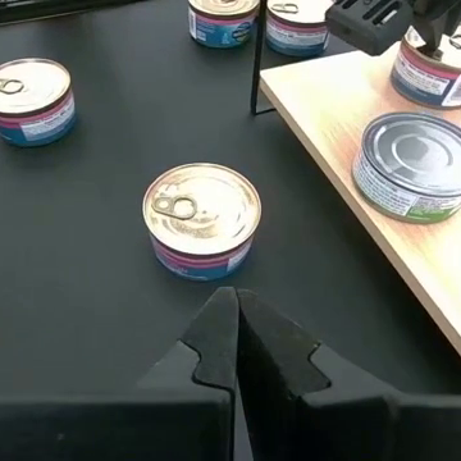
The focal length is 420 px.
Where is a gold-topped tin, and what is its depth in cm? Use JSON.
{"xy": [200, 218], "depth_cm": 29.7}
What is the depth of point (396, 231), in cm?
29.0
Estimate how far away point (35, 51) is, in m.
0.500
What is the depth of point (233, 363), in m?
0.068
